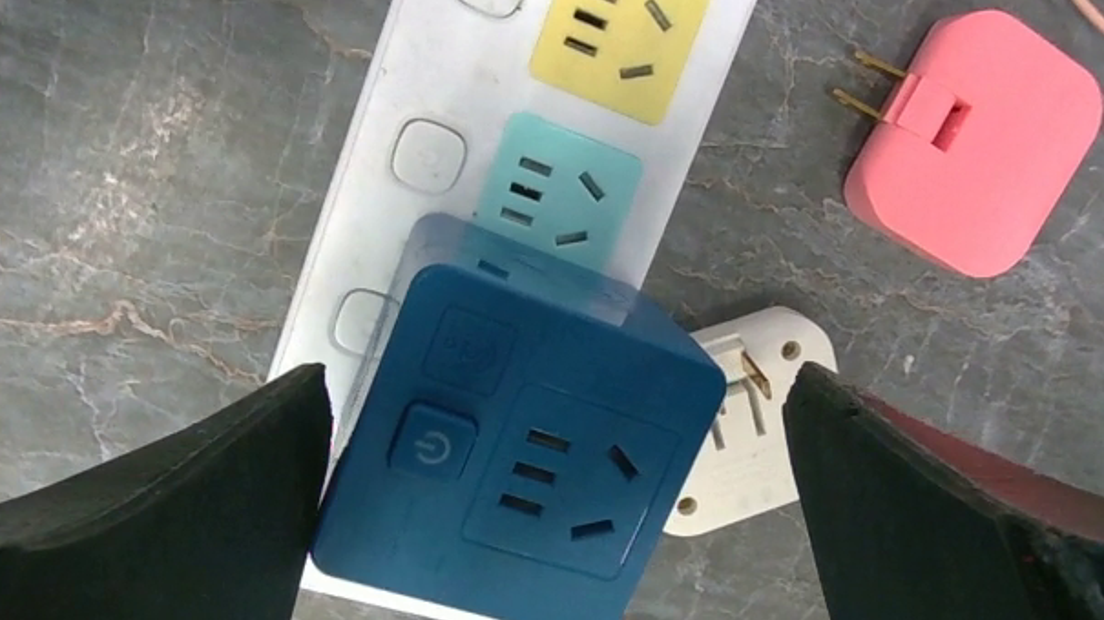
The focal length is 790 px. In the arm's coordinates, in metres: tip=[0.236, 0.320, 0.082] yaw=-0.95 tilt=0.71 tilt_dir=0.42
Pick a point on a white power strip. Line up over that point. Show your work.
White power strip: at (573, 0)
Where the gripper would land: (559, 379)
Offset right in the image ≈ 0.011 m
Offset up in the image ≈ 0.075 m
Image right, in the arm's axes = (cos(yaw), sin(yaw)) = (cos(-0.95), sin(-0.95)) = (0.582, -0.813)
Image up, in the arm's axes = (-sin(yaw), cos(yaw)) = (0.813, 0.582)
Move = offset right × image right + offset up × image up = 0.011 × (0.582, -0.813) + 0.075 × (0.813, 0.582) = (0.067, 0.035) m
Target = tip + move = (0.236, 0.320) + (0.067, 0.035) = (0.303, 0.355) m
Distance to move = √(0.067² + 0.035²) = 0.076 m
Lined up before moving (within 0.02 m)? 0.076 ≥ 0.02, so no
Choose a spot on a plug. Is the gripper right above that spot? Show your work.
Plug: at (977, 146)
Where the gripper would land: (559, 379)
Offset right in the image ≈ 0.126 m
Offset up in the image ≈ 0.042 m
Image right, in the arm's axes = (cos(yaw), sin(yaw)) = (cos(-0.95), sin(-0.95)) = (0.582, -0.813)
Image up, in the arm's axes = (-sin(yaw), cos(yaw)) = (0.813, 0.582)
Move = offset right × image right + offset up × image up = 0.126 × (0.582, -0.813) + 0.042 × (0.813, 0.582) = (0.107, -0.078) m
Target = tip + move = (0.236, 0.320) + (0.107, -0.078) = (0.343, 0.242) m
Distance to move = √(0.107² + (-0.078)²) = 0.132 m
Lined up (within 0.02 m)? 0.132 ≥ 0.02, so no
